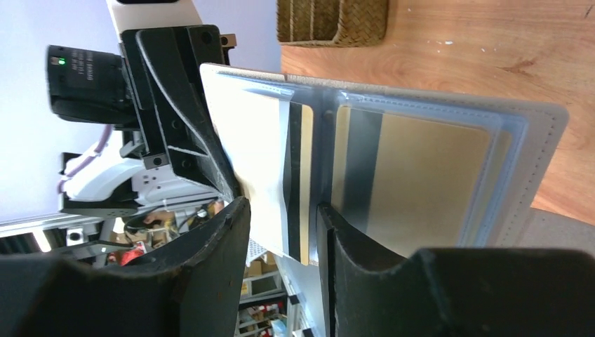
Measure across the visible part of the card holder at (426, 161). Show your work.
Real size: about 13.4 cm
Opposite edges: (230, 160), (533, 195)
Apparent size = sqrt((533 - 230)^2 + (195 - 160)^2) = 305 px
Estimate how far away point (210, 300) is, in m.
0.081
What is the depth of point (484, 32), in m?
0.245
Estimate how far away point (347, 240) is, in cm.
9.0
